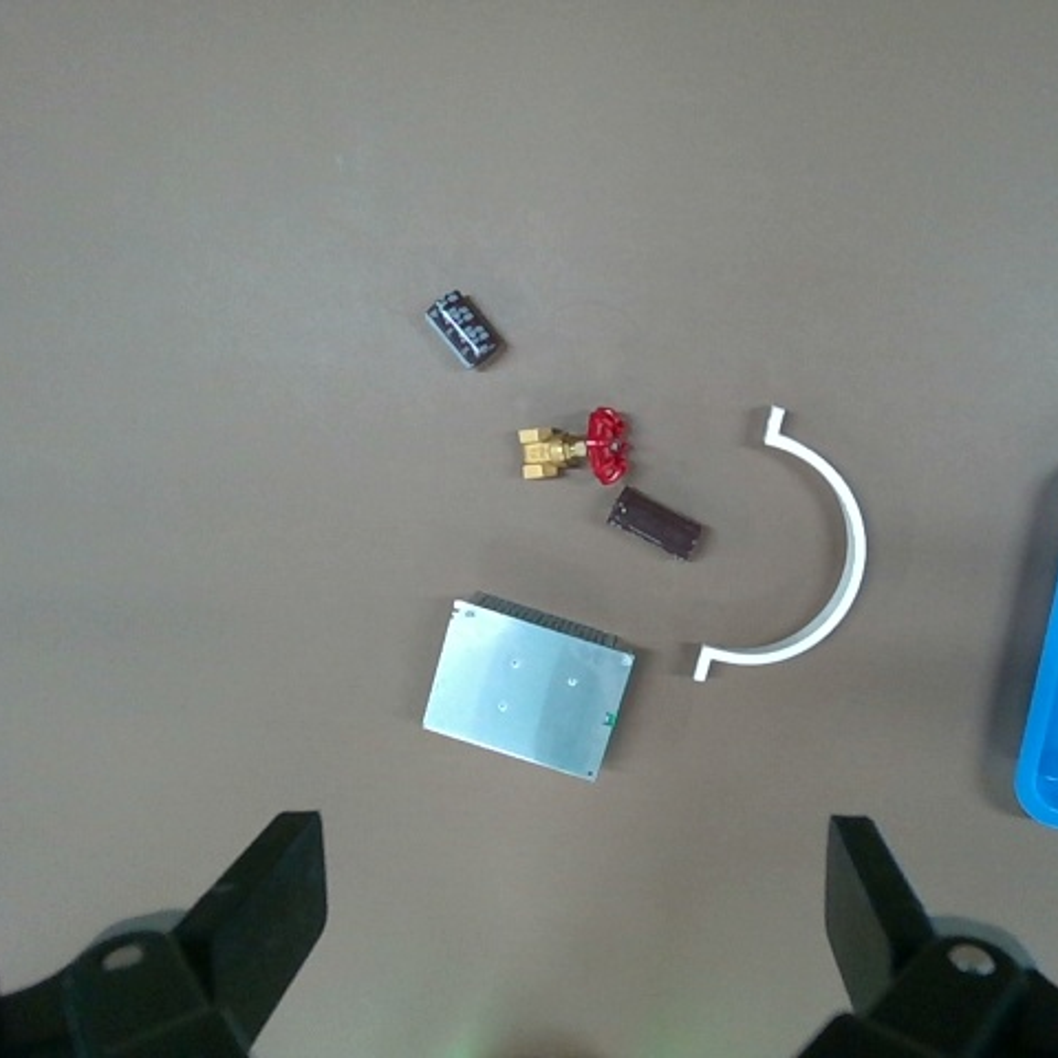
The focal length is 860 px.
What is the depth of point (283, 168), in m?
0.588
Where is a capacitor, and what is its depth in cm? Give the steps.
Position in the image: (468, 329)
Opposite edges: (439, 298), (489, 359)
Size in the image = sqrt((489 - 439)**2 + (359 - 298)**2) = 79 px
Physical size ~ 5.3 cm
Depth = focal length * physical size / size in the image = 860 * 5.3 / 79 = 57.7 cm
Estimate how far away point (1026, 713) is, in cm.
61.6
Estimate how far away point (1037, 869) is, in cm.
63.4
